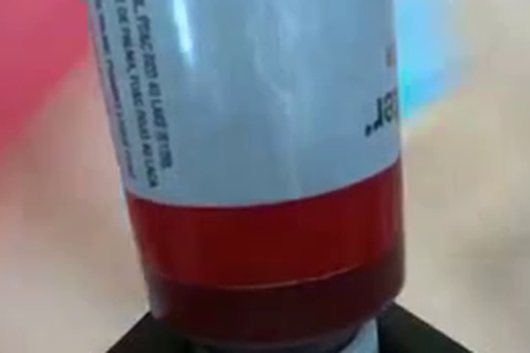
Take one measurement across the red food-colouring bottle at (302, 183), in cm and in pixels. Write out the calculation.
True size ≈ 3.2 cm
Edges: (127, 192), (399, 179)
Apparent size = √((399 − 127)² + (192 − 179)²) = 272 px
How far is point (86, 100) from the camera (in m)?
0.279
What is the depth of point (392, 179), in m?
0.079
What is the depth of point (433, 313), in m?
0.264
